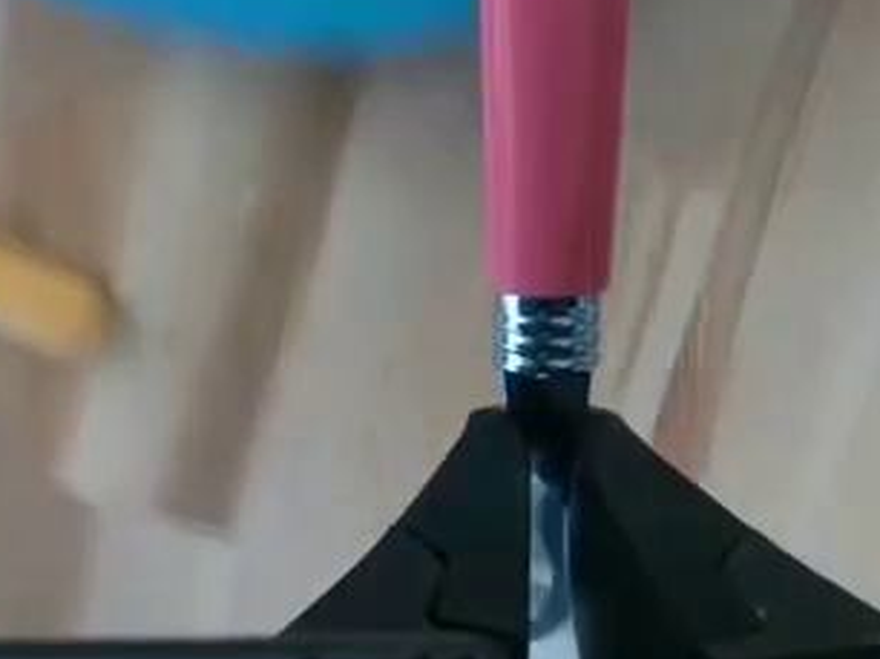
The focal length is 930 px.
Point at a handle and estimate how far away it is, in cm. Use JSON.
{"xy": [553, 58], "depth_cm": 8.5}
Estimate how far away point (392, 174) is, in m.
0.220
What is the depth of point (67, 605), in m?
0.227
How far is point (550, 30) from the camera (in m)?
0.084
